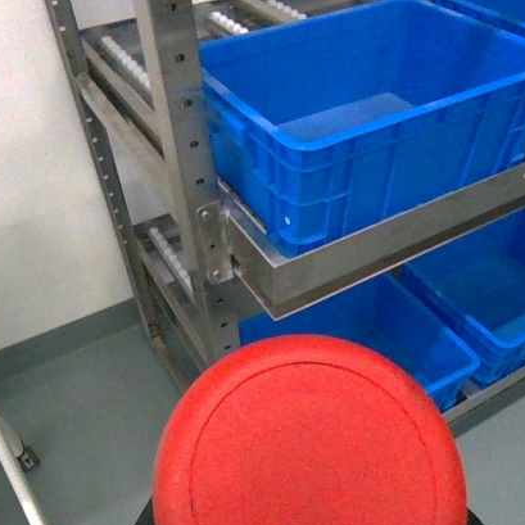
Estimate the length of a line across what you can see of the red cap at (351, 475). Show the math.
True size ≈ 4.0 cm
Endpoints: (155, 475), (462, 475)
Apparent size = 462 − 155 = 307 px
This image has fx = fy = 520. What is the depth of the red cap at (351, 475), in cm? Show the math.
Distance from the camera = focal length × true size ÷ apparent size = 520 × 4.0 ÷ 307 = 6.8 cm
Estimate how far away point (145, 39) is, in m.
0.553
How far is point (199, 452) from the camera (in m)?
0.062
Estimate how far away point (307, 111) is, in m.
0.860
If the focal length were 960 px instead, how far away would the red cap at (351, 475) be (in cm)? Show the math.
Distance from the camera = focal length × true size ÷ apparent size = 960 × 4.0 ÷ 307 = 12.5 cm
